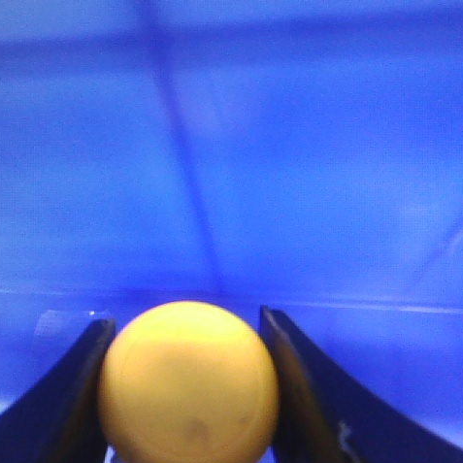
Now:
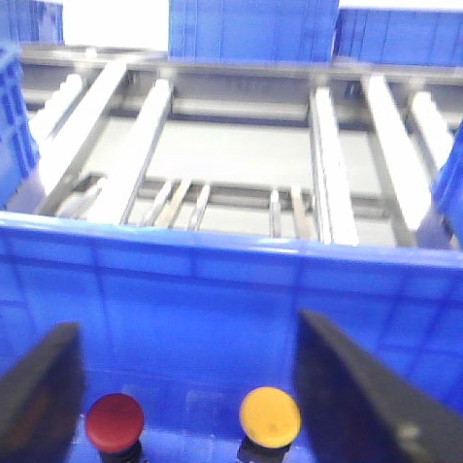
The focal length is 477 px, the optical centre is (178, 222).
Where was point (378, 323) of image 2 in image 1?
out of view
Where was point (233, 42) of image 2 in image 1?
out of view
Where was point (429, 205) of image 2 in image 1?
out of view
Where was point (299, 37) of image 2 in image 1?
out of view
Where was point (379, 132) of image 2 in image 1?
out of view
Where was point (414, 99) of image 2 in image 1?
out of view
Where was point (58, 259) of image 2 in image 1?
out of view
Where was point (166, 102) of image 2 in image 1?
out of view
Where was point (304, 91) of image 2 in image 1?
out of view
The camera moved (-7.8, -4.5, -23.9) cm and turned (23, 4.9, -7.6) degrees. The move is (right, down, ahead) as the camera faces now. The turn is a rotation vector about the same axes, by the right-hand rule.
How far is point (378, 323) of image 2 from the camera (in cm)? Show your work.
In image 1: out of view, so can't triangulate
Depth by eye ≈ 33.1 cm
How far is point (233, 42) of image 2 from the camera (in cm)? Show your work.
In image 1: out of view, so can't triangulate
Depth by eye ≈ 125.9 cm
